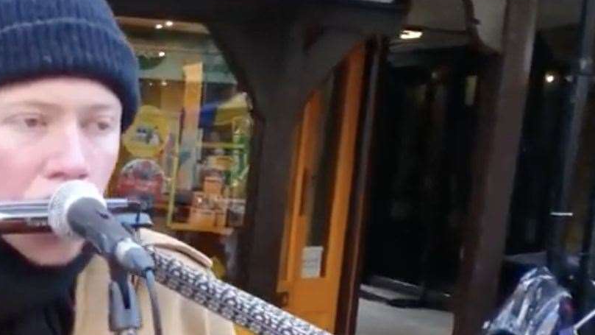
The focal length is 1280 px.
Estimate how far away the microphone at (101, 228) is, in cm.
136.6
